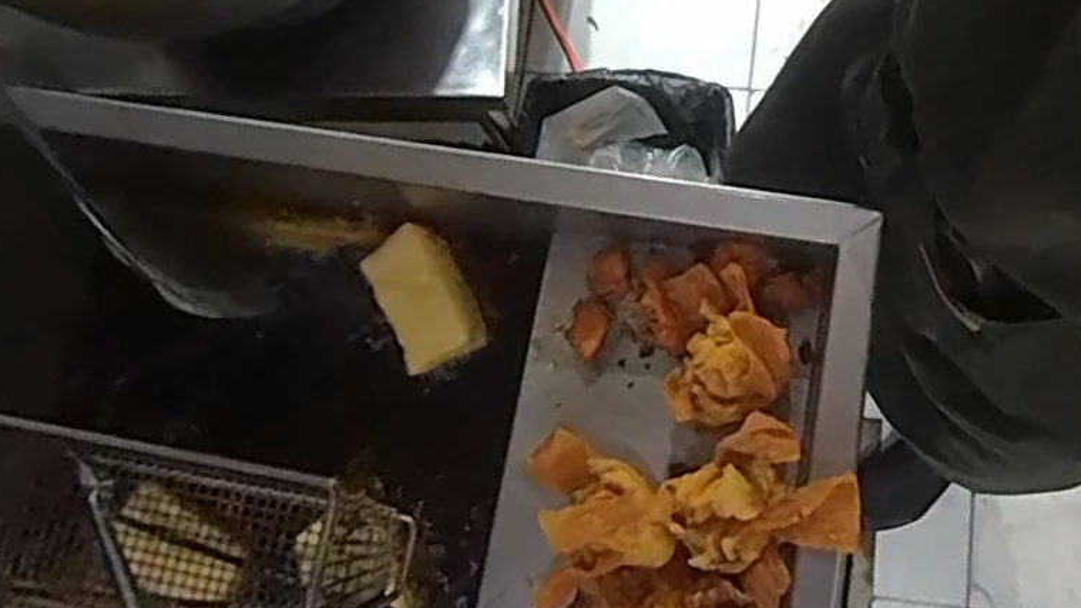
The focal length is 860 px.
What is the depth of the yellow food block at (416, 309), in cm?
65.7
